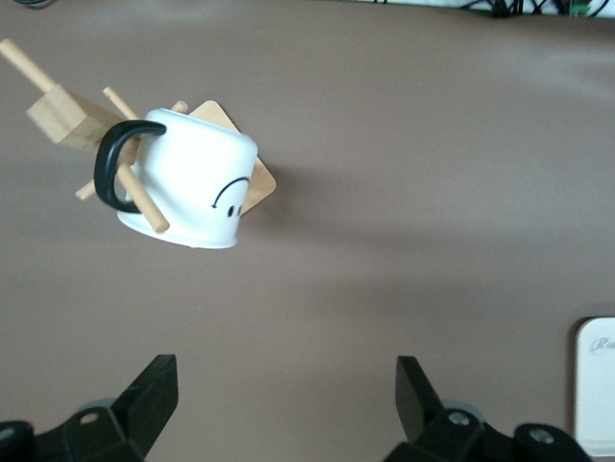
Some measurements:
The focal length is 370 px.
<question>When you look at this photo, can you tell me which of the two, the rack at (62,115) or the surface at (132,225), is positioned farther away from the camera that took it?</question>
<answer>The surface at (132,225)</answer>
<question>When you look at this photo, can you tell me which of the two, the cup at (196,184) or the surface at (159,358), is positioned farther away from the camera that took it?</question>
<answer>The cup at (196,184)</answer>
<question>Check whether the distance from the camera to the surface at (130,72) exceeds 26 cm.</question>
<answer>Yep</answer>
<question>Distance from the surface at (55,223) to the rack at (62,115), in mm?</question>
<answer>404 mm</answer>
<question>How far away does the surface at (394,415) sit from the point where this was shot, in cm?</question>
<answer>58.2 cm</answer>
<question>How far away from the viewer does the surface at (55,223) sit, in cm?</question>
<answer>55.2 cm</answer>
